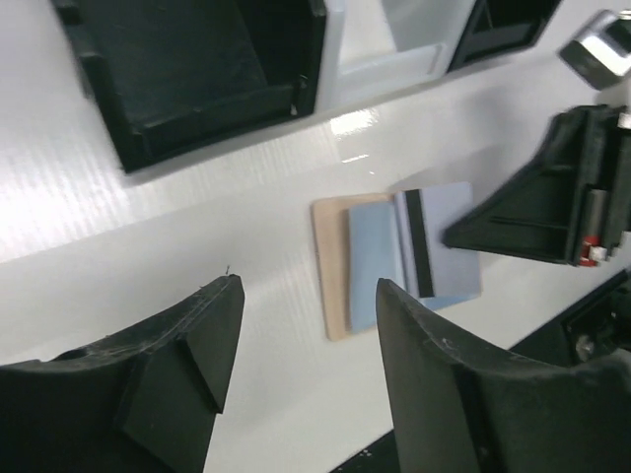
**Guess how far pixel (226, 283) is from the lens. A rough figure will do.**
0.13 m from the camera.

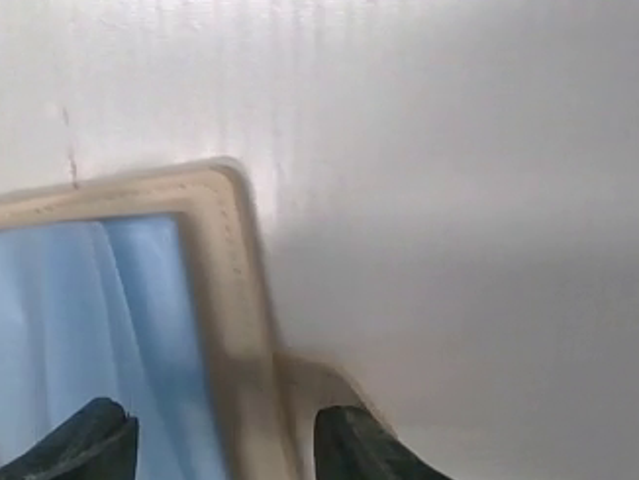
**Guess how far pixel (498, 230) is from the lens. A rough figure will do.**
0.15 m from the camera.

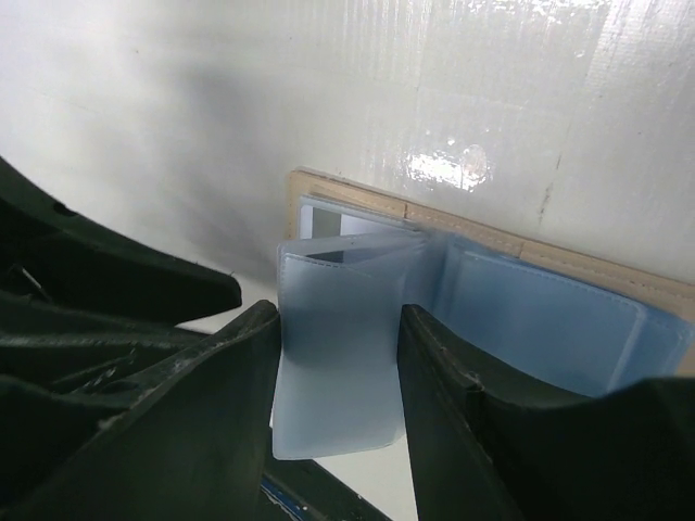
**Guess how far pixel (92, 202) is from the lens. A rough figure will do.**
0.32 m from the camera.

